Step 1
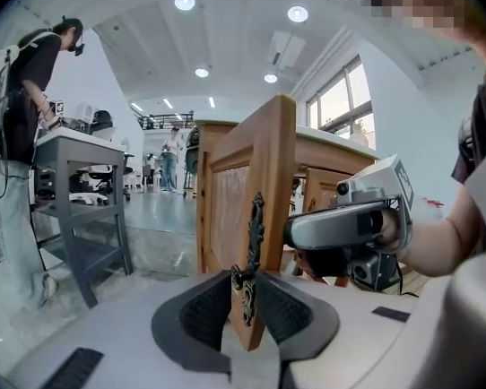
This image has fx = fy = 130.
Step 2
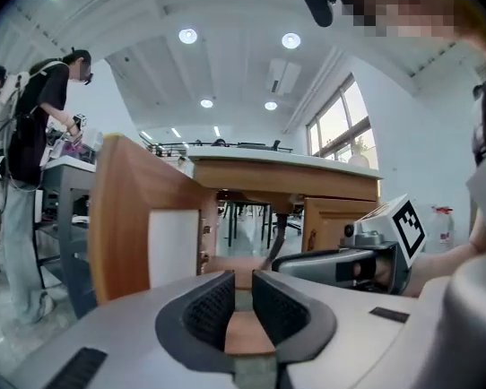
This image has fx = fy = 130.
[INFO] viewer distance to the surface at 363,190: 32 cm
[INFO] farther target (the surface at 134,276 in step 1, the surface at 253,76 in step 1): the surface at 253,76 in step 1
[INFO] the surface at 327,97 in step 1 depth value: 378 cm
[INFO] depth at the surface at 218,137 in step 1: 30 cm
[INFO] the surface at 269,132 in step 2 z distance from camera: 699 cm
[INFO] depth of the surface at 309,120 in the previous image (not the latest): 498 cm
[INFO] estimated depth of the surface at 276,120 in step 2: 638 cm
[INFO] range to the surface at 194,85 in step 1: 528 cm
